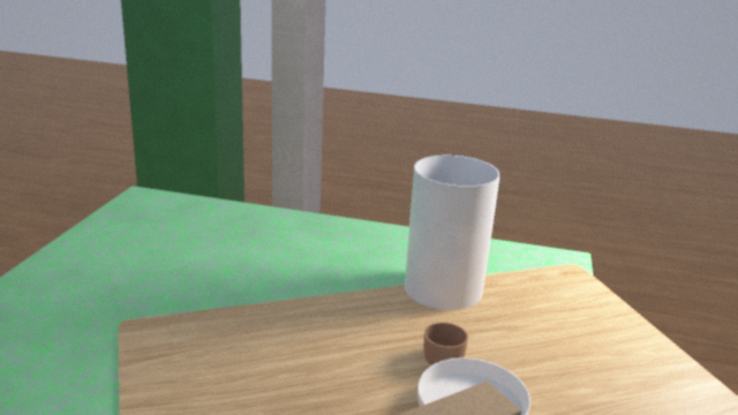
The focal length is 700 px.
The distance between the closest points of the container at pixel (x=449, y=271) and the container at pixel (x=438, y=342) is 80 mm.
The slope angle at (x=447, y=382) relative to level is 1 degree.
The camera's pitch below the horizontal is 24 degrees.
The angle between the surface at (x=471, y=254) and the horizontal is 90 degrees.
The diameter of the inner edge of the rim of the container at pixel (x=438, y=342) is 47 mm.
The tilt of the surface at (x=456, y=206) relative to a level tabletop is 90 degrees.
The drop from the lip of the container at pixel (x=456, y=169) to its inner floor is 169 mm.
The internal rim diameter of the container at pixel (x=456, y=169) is 106 mm.
